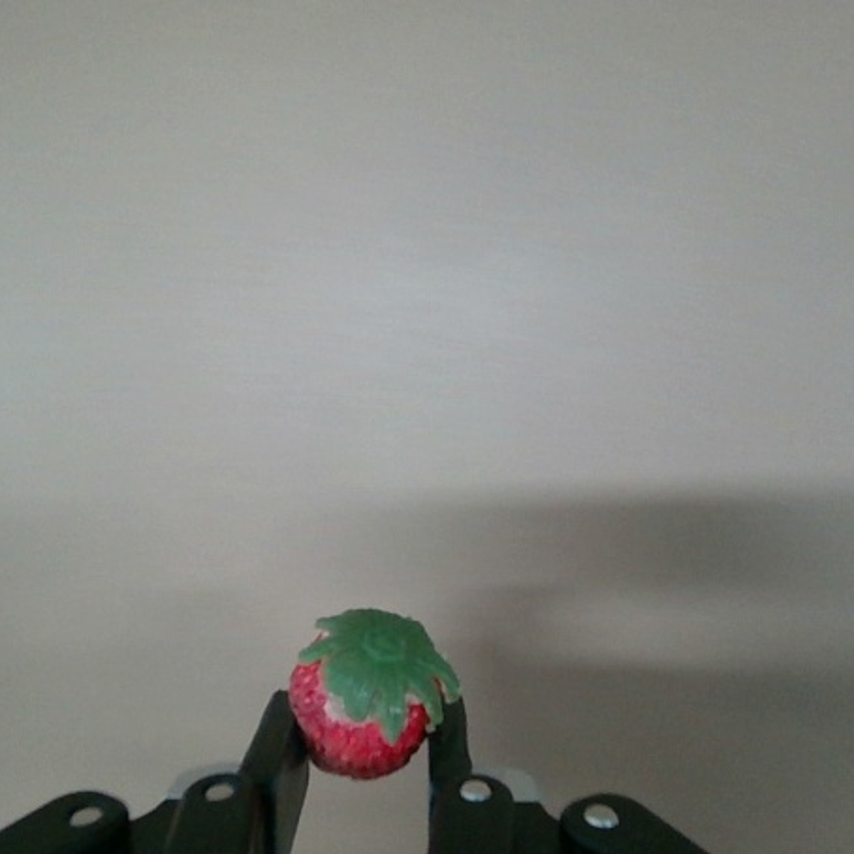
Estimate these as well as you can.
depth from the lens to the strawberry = 13.9 cm
